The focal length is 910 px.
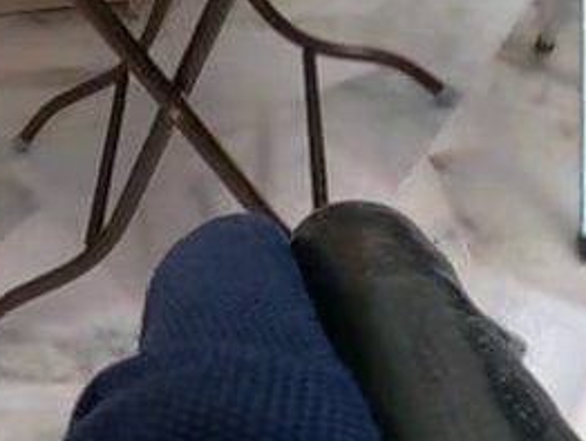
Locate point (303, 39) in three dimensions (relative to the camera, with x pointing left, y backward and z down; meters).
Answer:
(-0.010, -1.241, -0.239)

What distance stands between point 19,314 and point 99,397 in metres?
1.045

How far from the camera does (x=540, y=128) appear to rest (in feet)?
4.202

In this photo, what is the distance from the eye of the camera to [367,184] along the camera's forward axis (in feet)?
3.976

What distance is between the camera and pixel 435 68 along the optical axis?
1406 mm

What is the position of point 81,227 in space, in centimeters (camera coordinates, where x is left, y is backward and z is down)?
(28.0, -117.6, 1.0)

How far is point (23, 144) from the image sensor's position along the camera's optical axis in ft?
4.323

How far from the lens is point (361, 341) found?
70 millimetres

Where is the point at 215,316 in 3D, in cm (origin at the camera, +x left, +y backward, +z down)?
(0.6, -7.4, 0.8)

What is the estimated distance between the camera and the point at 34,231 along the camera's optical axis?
1173 millimetres

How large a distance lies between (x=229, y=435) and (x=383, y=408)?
0.011m

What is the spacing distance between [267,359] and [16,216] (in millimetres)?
1197

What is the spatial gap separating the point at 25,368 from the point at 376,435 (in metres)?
0.995

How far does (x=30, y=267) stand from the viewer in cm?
112.4

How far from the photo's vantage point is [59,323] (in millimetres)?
1049

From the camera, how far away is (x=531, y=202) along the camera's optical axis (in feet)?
3.826

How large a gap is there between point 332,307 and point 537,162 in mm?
1191
